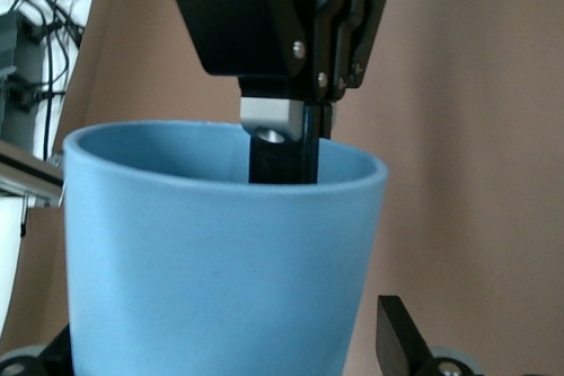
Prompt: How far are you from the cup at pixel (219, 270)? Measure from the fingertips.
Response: roughly 7.4 cm

